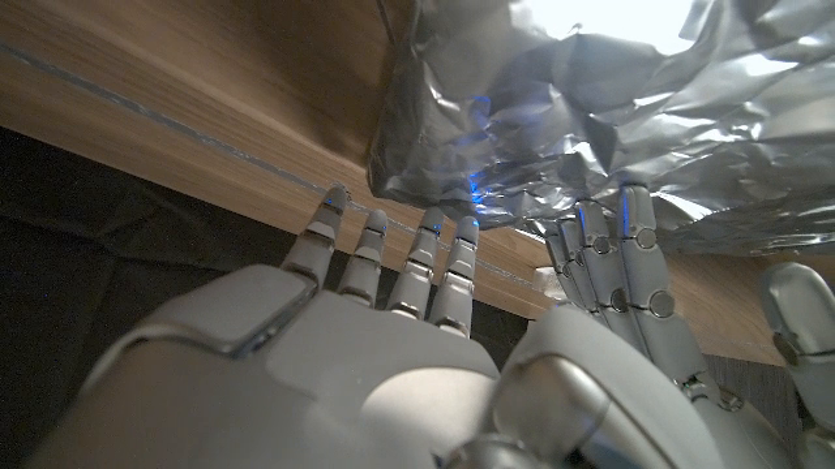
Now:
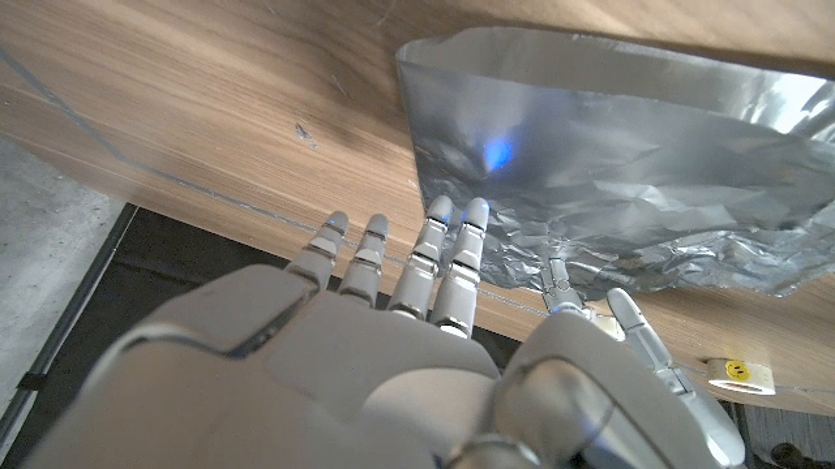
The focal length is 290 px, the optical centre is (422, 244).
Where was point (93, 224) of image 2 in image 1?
out of view
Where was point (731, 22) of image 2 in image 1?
out of view
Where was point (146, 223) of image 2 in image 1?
out of view
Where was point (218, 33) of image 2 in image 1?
out of view
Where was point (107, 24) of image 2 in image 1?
out of view
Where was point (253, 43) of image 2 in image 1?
out of view
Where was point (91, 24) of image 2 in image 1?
out of view
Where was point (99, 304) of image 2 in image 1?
out of view
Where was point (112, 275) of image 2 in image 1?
out of view
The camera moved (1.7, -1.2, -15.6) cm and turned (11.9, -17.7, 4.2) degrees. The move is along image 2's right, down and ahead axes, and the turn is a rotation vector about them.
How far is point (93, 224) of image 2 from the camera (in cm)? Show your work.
Same point in image 1: out of view, so can't triangulate
Depth ≈ 62.4 cm
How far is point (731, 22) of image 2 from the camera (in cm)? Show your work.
Same point in image 1: out of view, so can't triangulate
Depth ≈ 10.4 cm
